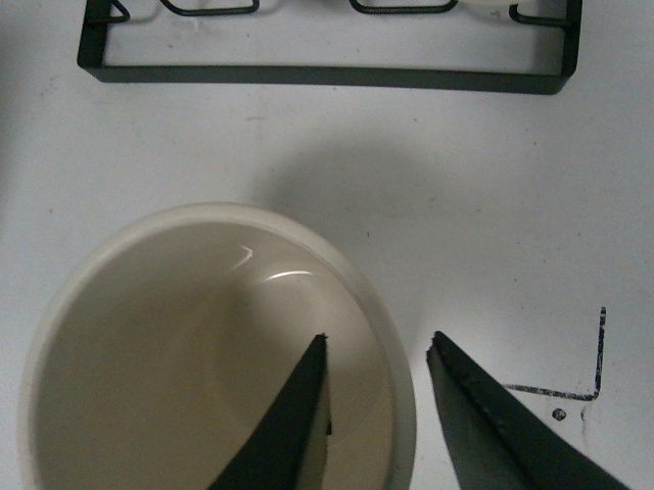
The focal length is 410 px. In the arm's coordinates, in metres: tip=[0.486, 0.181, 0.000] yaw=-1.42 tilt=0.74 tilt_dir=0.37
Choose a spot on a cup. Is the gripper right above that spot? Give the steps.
Cup: pixel (184, 337)
Where the gripper would land: (378, 336)
Gap right in the picture ≈ -0.068 m
Gap up in the picture ≈ -0.001 m
Picture right, in the arm's axes = (cos(yaw), sin(yaw)) = (cos(-1.42), sin(-1.42)) = (0.150, -0.989)
Picture up, in the arm's axes = (-sin(yaw), cos(yaw)) = (0.989, 0.150)
Move = gap right × picture right + gap up × picture up = -0.068 × (0.150, -0.989) + (-0.001) × (0.989, 0.150) = (-0.011, 0.067) m
New position = tip + move = (0.486, 0.181) + (-0.011, 0.067) = (0.475, 0.248) m
Distance to move = √((-0.011)² + 0.067²) = 0.068 m
Lined up (within 0.02 m)? 0.068 ≥ 0.02, so no
